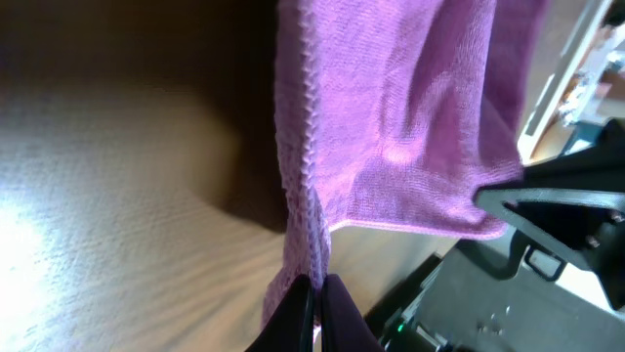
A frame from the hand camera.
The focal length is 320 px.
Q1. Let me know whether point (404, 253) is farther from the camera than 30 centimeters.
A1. yes

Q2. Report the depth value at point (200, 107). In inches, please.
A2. 4.4 inches

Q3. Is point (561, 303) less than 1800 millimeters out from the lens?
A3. no

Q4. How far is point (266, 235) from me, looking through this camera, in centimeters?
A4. 17.6 centimeters

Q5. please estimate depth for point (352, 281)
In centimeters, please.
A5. 31.7 centimeters

